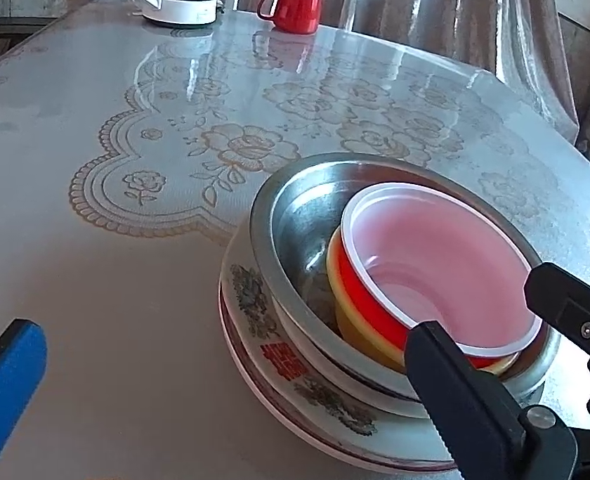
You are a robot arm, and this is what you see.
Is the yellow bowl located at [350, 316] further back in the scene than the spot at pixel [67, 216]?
no
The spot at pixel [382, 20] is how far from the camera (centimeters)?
177.5 cm
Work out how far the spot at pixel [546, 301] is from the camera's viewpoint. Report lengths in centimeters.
13.5 cm
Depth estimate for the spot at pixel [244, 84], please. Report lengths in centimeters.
50.2 cm
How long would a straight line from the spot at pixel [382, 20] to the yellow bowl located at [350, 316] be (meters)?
1.937 m
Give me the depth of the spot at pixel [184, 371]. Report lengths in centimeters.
20.4 cm
